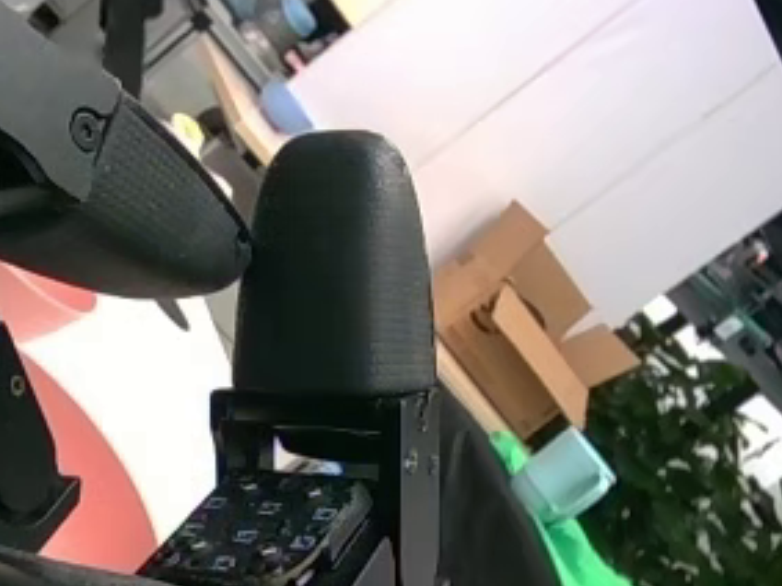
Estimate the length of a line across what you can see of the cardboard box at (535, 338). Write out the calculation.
True span ≈ 43.2 cm
Opposite edges: (465, 251), (586, 402)
Span in the image = √((586 - 465)² + (402 - 251)²) = 193 px
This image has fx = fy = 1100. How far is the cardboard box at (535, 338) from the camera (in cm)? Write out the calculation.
Distance from the camera = focal length × true span / span in the image = 1100 × 43.2 / 193 = 246.2 cm
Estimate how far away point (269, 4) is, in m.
2.682
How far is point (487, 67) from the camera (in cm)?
240.7
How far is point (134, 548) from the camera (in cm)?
43.1
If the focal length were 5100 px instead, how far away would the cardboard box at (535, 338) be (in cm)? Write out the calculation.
Distance from the camera = focal length × true span / span in the image = 5100 × 43.2 / 193 = 1141.6 cm
